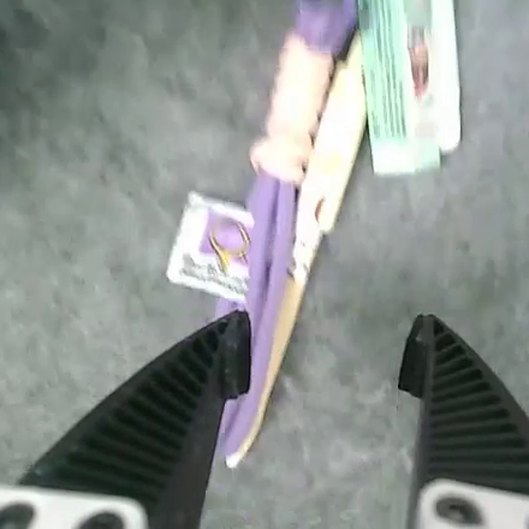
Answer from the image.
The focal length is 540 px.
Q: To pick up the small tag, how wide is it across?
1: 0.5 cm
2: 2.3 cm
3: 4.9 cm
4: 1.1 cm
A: 2
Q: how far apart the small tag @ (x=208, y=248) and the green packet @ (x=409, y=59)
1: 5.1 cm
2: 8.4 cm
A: 2
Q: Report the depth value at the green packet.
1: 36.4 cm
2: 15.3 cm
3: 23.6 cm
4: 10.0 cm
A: 2
